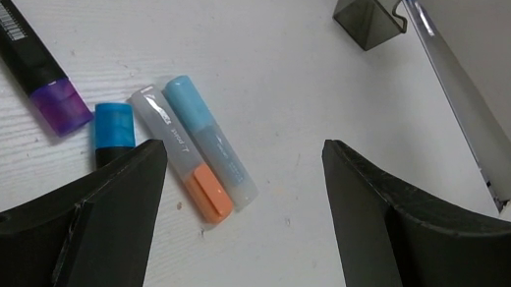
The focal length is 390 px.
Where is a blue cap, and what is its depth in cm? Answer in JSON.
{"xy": [182, 94], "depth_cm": 30.6}
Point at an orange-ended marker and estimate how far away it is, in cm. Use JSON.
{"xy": [210, 198], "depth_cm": 29.0}
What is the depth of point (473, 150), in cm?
67.9
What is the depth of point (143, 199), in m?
0.12
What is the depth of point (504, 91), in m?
0.70
